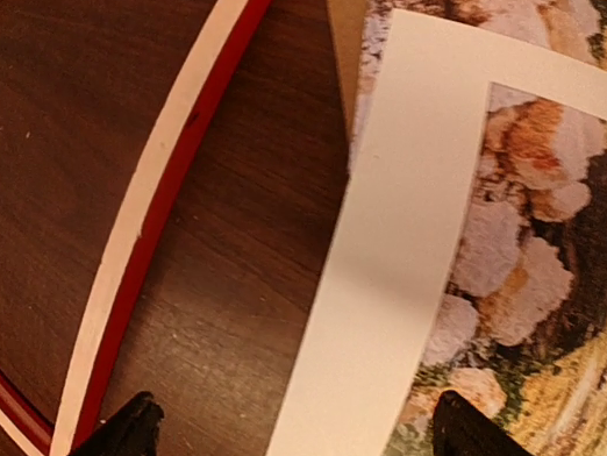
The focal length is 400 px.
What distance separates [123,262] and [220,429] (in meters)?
0.10

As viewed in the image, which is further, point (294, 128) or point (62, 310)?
point (62, 310)

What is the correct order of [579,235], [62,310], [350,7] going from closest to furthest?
1. [579,235]
2. [350,7]
3. [62,310]

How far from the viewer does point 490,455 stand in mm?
64

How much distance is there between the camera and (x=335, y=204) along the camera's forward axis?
170mm

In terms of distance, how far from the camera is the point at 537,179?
0.15 m

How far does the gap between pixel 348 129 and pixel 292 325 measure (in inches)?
3.53

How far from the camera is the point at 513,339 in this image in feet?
0.48

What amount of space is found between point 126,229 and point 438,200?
0.462 ft

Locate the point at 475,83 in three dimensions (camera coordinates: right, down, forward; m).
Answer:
(0.076, -0.062, 0.153)

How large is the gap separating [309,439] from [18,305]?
0.21 m

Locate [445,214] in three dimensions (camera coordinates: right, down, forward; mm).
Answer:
(59, -5, 156)

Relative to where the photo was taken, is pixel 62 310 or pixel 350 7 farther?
pixel 62 310

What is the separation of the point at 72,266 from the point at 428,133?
20.4 cm

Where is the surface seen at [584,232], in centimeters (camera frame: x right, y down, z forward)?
(12.1, 0.3, 14.1)

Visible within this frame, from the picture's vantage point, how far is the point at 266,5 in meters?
0.18

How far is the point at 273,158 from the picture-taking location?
0.18m

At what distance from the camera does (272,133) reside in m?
0.18

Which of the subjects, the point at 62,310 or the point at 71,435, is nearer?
the point at 71,435

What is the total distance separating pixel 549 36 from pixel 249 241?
17.3 centimetres

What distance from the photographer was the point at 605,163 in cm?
13.9

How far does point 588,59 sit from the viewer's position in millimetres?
140

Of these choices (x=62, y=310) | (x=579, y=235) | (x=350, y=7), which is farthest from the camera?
(x=62, y=310)
